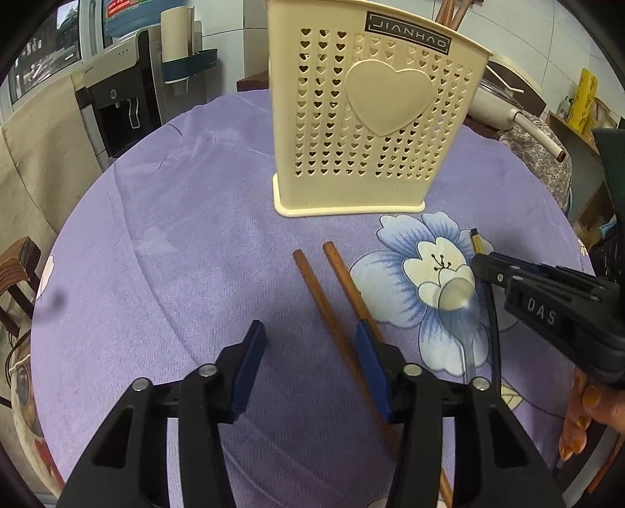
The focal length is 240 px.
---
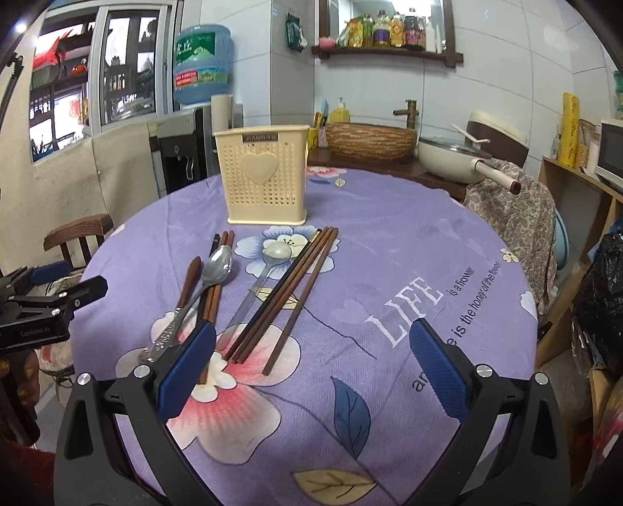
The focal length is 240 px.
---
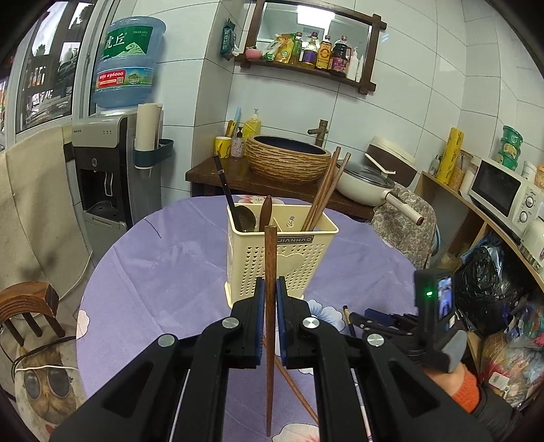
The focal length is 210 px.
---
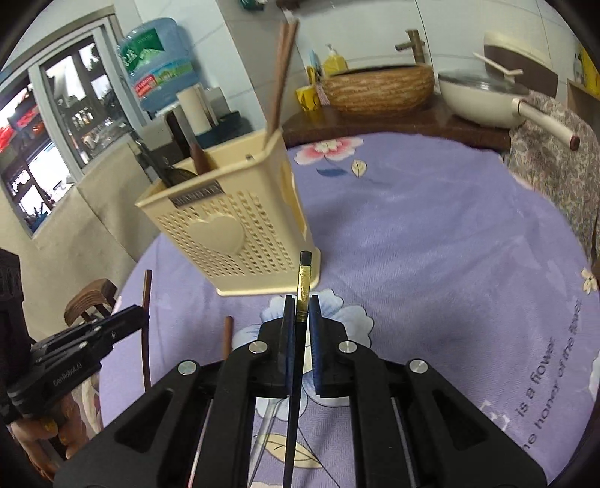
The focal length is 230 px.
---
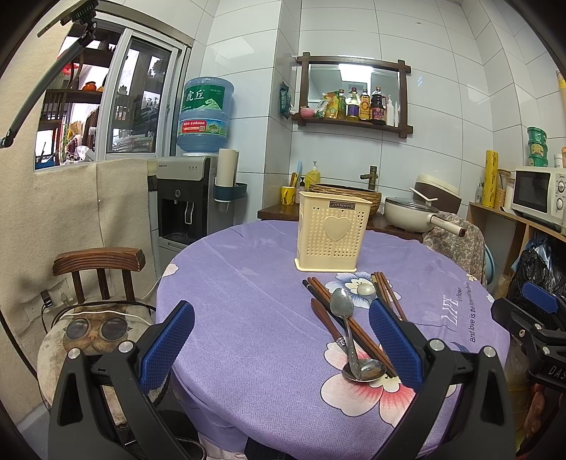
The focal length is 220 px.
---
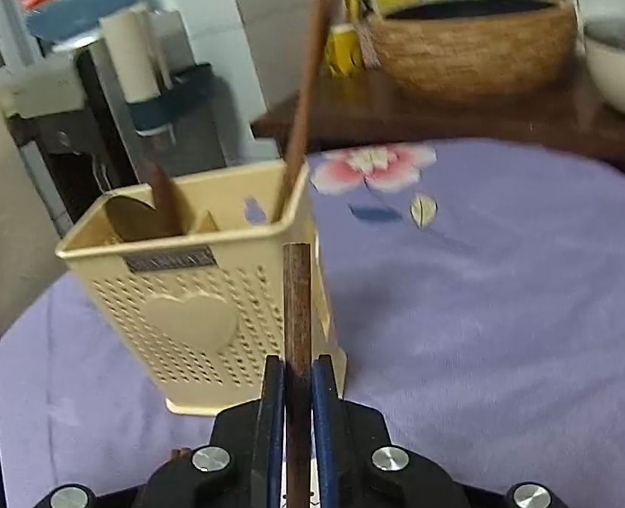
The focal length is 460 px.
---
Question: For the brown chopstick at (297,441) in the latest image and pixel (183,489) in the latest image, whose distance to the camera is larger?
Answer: The more distant is the brown chopstick at (297,441) in the latest image.

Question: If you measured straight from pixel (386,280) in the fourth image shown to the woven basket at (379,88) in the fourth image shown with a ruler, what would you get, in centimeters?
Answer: Roughly 53.2 cm.

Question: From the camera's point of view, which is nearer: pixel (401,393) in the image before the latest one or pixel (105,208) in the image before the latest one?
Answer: Pixel (401,393) in the image before the latest one, it seems.

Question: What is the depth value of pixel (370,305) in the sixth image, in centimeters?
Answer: Somewhere near 36.9 cm.

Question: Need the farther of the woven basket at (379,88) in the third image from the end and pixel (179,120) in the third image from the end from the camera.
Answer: I think pixel (179,120) in the third image from the end.

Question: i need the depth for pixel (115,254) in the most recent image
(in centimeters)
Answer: Estimated at 22.6 cm.

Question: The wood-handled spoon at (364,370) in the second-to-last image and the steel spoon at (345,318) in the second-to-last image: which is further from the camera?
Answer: I'd go with the steel spoon.

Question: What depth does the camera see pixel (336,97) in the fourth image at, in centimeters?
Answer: It's 59.2 cm away.

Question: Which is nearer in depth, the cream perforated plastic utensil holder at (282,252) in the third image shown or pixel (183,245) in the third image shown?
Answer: It looks like the cream perforated plastic utensil holder at (282,252) in the third image shown is nearer.

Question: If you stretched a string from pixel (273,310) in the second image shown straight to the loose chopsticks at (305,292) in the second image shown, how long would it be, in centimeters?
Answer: approx 4.1 cm

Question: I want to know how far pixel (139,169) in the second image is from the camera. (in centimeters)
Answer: It's roughly 86.4 cm from the lens.

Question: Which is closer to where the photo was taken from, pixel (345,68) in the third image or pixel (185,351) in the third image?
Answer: The closer one is pixel (185,351) in the third image.

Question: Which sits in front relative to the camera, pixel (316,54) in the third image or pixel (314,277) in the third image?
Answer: Pixel (314,277) in the third image is closest.

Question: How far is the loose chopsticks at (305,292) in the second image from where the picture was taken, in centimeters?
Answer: 25.0 cm or so.

